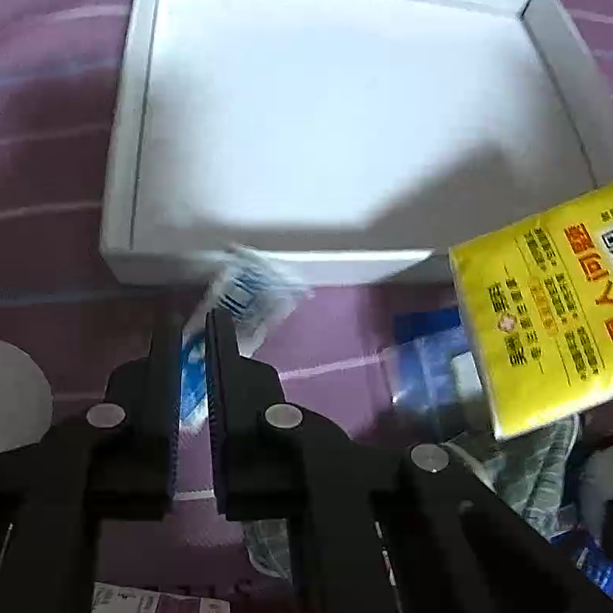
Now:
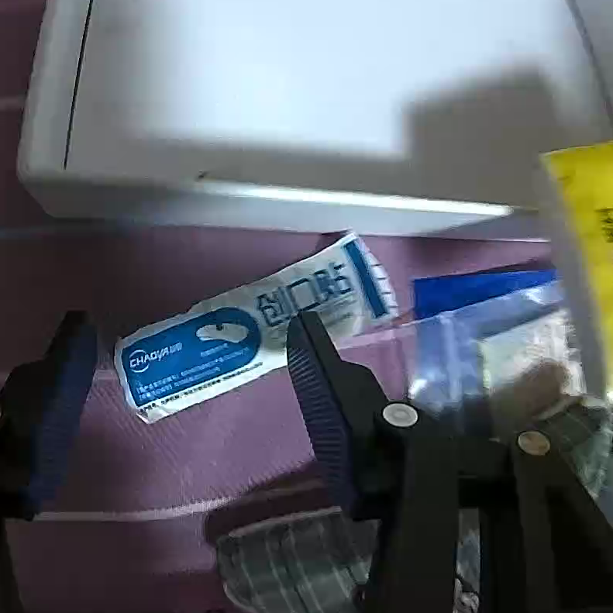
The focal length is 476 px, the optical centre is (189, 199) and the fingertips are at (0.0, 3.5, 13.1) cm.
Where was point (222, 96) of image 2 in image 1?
[250, 185]
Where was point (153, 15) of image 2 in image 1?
[191, 128]
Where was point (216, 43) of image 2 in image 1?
[241, 146]
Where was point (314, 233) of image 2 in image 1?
[324, 284]
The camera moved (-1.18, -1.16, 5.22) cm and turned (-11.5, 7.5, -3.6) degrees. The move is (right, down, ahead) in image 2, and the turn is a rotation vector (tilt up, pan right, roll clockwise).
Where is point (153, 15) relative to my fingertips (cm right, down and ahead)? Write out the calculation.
In image 1: (191, 128)
Lens distortion: too large to triangulate
Depth by eye ≈ 15.6 cm
Right of the camera ≈ -1.3 cm
Down from the camera ≈ -6.4 cm
Offset = (right, down, depth) - fingertips = (-1.3, -6.4, 15.6) - (0.0, 3.5, 13.1) = (-1.3, -9.9, 2.5) cm
Between the fingers? no
